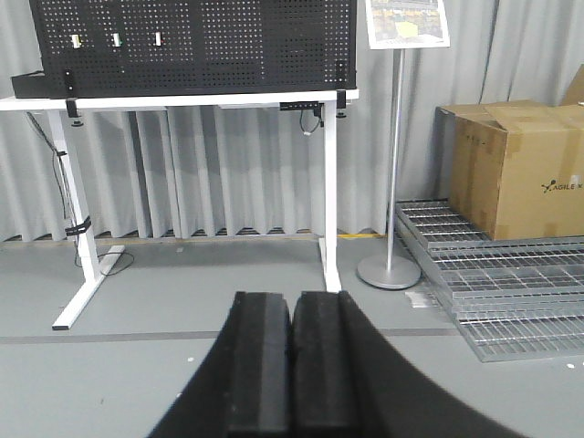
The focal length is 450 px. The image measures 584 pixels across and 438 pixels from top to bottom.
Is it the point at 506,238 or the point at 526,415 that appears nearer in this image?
the point at 526,415

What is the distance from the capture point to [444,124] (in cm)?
239.3

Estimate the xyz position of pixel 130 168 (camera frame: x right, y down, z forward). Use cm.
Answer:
(-79.5, -18.9, 226.7)

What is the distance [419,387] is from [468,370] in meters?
1.570

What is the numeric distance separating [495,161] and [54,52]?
1605mm

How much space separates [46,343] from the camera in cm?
165.9

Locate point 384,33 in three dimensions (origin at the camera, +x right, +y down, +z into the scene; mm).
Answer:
(328, -610, 1610)

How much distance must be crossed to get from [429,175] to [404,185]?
5.64 inches

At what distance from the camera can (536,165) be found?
175.4 cm

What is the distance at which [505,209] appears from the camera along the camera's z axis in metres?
1.812

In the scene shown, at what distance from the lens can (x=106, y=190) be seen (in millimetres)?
2330

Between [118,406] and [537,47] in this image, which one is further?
[537,47]

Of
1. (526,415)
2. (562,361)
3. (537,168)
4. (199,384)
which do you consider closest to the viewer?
(199,384)

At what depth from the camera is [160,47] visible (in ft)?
4.695

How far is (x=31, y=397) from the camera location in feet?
4.650

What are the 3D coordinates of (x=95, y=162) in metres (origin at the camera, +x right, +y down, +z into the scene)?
(-0.979, -0.218, 2.290)

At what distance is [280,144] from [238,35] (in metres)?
0.859

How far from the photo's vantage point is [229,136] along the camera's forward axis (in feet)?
7.330

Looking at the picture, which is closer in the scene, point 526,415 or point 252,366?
point 252,366

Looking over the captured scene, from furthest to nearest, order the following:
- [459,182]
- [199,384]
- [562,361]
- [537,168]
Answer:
[459,182] → [537,168] → [562,361] → [199,384]

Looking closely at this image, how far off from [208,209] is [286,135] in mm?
558

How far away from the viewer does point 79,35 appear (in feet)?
4.634

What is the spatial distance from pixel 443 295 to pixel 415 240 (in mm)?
330
